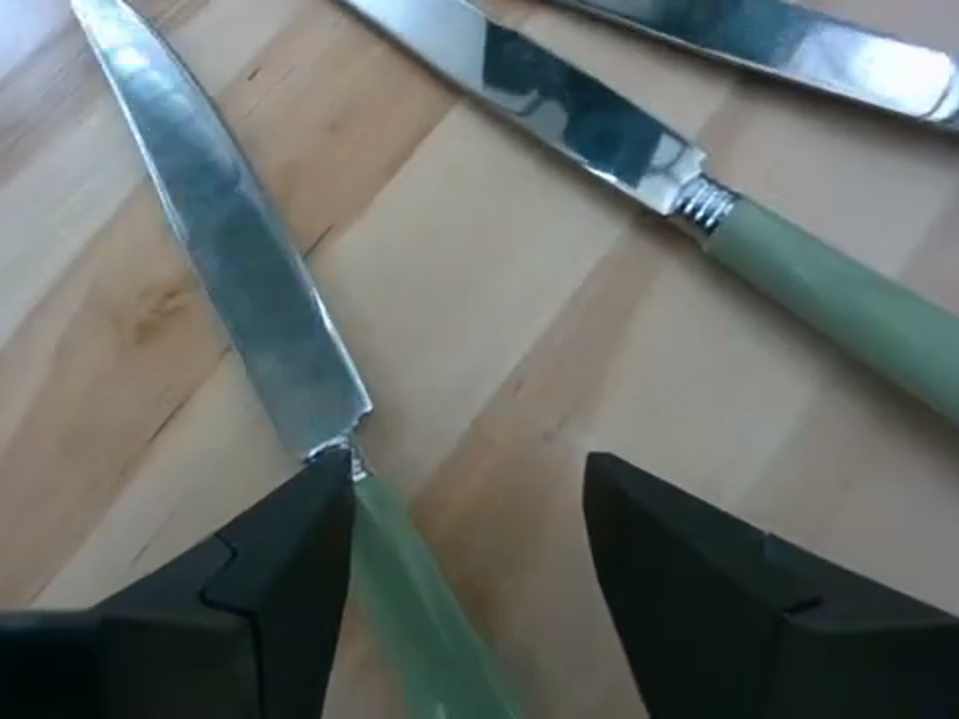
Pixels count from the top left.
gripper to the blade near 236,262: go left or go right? left
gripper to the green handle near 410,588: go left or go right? left
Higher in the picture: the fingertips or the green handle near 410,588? the fingertips
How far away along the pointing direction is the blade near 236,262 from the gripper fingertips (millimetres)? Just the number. 28
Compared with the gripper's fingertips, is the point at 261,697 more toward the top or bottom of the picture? bottom
